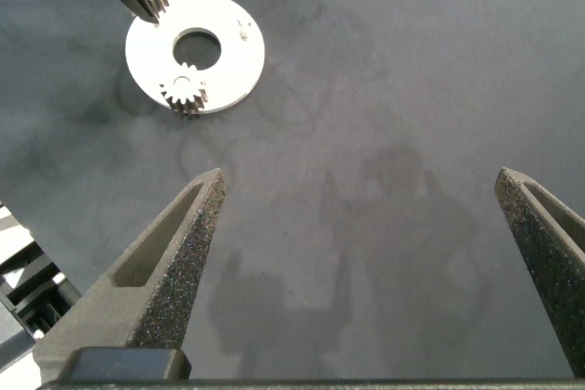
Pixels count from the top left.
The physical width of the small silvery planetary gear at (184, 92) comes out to 42 millimeters.
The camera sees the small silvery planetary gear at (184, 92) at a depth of 342 millimeters.
